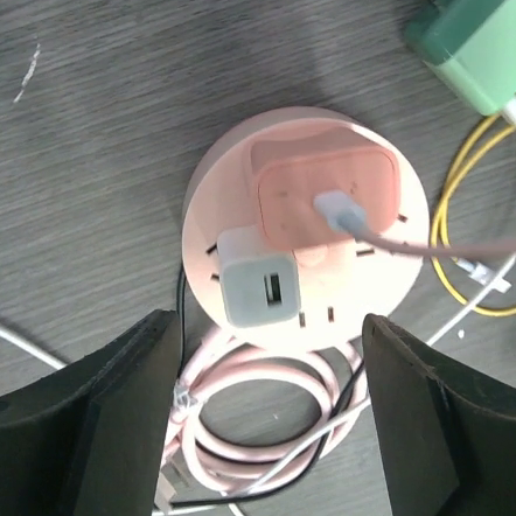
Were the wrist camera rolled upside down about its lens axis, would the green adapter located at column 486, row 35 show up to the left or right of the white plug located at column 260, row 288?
left
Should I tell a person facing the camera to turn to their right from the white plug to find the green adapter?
no
